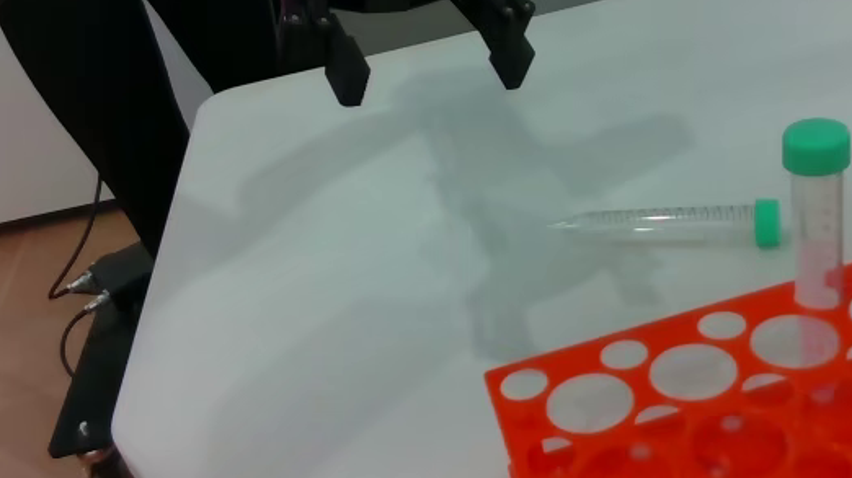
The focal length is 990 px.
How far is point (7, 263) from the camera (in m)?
2.249
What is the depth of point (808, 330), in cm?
34.9
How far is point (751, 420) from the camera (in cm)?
32.2
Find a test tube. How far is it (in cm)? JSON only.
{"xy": [816, 146], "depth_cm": 31.9}
